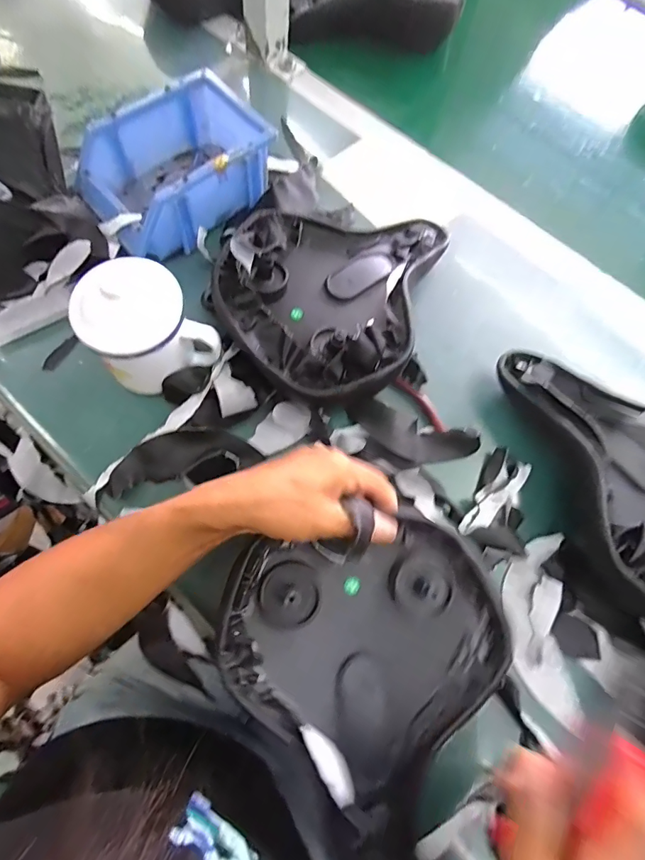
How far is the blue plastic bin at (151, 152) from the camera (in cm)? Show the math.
Edges: (99, 218), (250, 106)
Real span: about 19.1 cm
Span in the image = sqrt((250 - 99)^2 + (218 - 106)^2) = 188 px
Focal length: about 440 px
Distance from the camera = focal length * real span / span in the image = 440 * 19.1 / 188 = 44.7 cm
